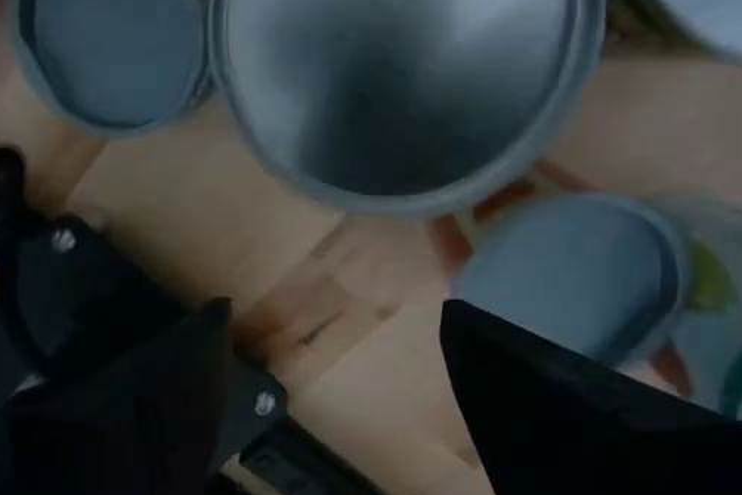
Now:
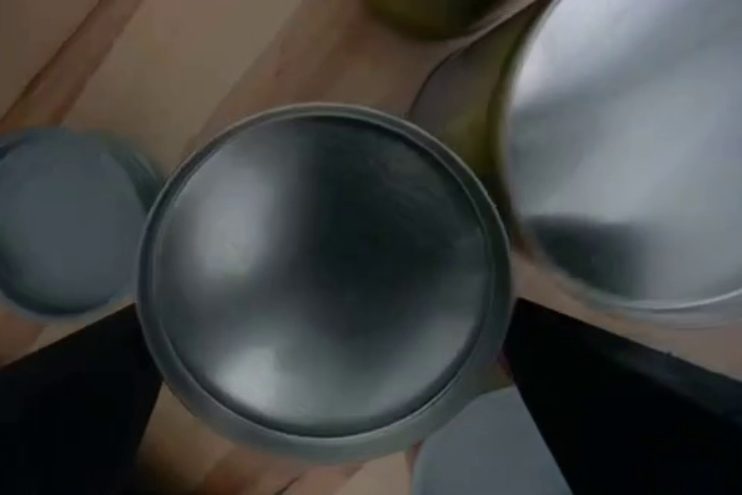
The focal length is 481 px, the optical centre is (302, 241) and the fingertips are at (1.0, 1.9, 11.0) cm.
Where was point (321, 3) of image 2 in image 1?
out of view
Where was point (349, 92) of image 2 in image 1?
out of view
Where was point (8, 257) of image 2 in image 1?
[64, 72]
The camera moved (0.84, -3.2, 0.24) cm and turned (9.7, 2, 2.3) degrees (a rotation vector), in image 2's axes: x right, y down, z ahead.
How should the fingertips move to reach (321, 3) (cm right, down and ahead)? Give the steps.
Same point in image 1: out of view, so can't triangulate
Estimated depth ≈ 16.6 cm
Right of the camera = (x - centre x) × depth / focal length = (321 - 302) × 16.6 / 481 = 0.7 cm
Down from the camera = (y - centre y) × depth / focal length = (3 - 241) × 16.6 / 481 = -8.2 cm
From the fingertips = (right, down, depth) - fingertips = (0.7, -8.2, 16.6) - (1.0, 1.9, 11.0) = (-0.3, -10.1, 5.6) cm
If I closed now, would that point be between the fingertips? no
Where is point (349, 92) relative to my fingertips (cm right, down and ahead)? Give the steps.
Same point in image 1: out of view, so can't triangulate
Estimated depth ≈ 17.2 cm
Right of the camera = (x - centre x) × depth / focal length = (349 - 302) × 17.2 / 481 = 1.7 cm
Down from the camera = (y - centre y) × depth / focal length = (92 - 241) × 17.2 / 481 = -5.3 cm
From the fingertips = (right, down, depth) - fingertips = (1.7, -5.3, 17.2) - (1.0, 1.9, 11.0) = (0.7, -7.2, 6.2) cm
If I closed now, would that point be between the fingertips? no
